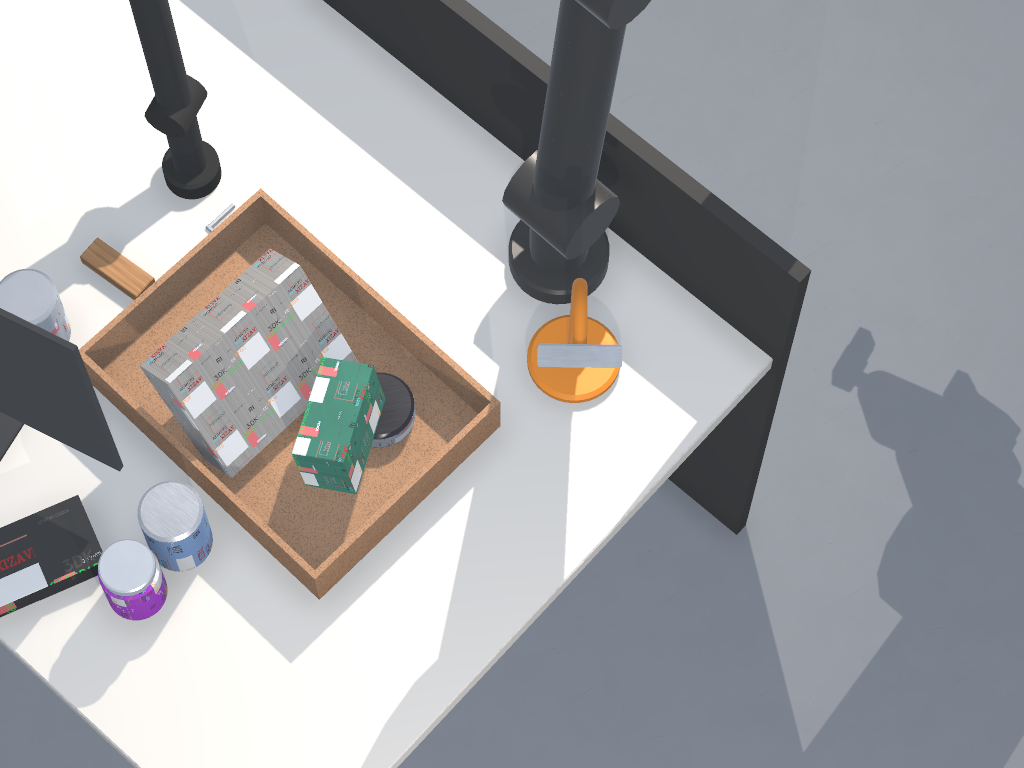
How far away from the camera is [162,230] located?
10.202ft

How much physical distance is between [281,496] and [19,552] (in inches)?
12.09

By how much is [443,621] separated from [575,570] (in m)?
0.165

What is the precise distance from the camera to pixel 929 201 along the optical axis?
3814 mm

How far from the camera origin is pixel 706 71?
3900 millimetres

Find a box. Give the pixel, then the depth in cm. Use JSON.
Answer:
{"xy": [247, 362], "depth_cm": 290.0}

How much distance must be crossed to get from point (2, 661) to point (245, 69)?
92.9 cm

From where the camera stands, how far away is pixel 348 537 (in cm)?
295.2

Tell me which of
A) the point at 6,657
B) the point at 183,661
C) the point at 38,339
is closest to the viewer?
the point at 38,339

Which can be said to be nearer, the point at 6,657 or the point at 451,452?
the point at 451,452

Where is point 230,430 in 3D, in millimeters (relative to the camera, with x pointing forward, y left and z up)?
(2921, 324, -53)

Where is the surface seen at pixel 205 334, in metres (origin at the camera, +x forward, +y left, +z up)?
(2.876, 0.347, 0.056)

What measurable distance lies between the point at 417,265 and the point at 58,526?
538 millimetres

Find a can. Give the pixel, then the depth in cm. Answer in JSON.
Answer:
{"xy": [175, 525], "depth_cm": 284.4}

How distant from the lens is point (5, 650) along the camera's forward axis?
353.8cm

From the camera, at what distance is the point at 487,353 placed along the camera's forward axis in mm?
3047

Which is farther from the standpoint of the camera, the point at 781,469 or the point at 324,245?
the point at 781,469

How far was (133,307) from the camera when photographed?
117.59 inches

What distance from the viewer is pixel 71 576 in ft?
9.522
